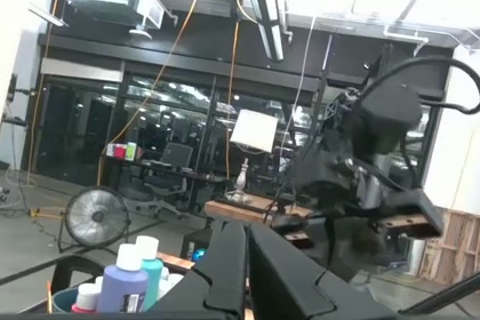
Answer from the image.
The gripper's remaining advance to be level with the tall teal bottle located at <146, 244> is 30.1 cm.
The separation between the fingertips and the blue labelled bottle located at <124, 276> measures 32.7 cm.
The side-to-side move that centers the gripper on the tall teal bottle located at <146, 244> is 10.1 cm left.
